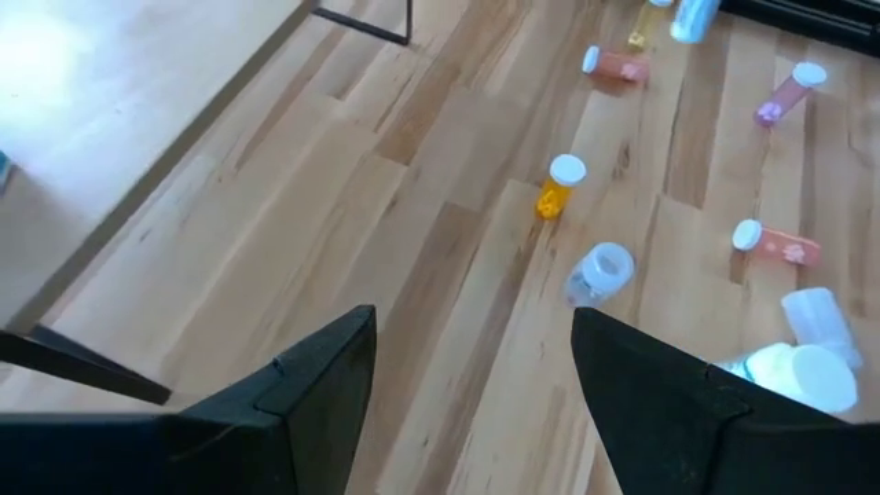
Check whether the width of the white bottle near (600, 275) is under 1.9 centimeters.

No.

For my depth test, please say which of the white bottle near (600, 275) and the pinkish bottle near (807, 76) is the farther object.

Between the white bottle near (600, 275) and the pinkish bottle near (807, 76), the object deeper in the scene is the pinkish bottle.

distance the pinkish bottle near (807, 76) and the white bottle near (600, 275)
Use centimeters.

The vector from the pinkish bottle near (807, 76) to the white bottle near (600, 275) has a length of 31.1 centimeters.

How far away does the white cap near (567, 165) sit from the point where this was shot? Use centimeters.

In this image, the depth of the white cap near (567, 165) is roughly 34.5 centimeters.

